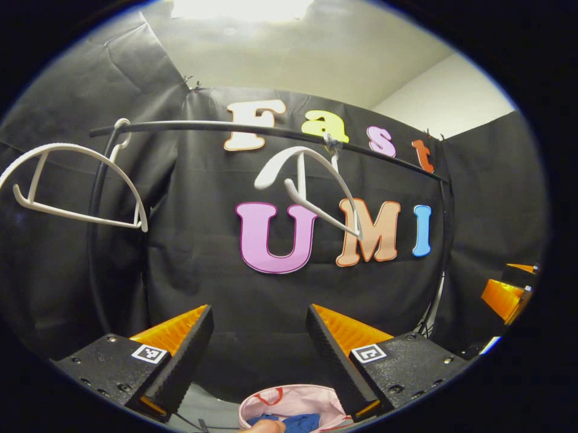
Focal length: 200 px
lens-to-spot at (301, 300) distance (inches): 26
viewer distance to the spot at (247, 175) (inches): 27
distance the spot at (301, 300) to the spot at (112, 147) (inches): 29
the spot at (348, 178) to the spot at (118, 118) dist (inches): 34
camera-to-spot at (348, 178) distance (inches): 30
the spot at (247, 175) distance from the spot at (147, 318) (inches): 27
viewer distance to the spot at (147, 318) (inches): 17
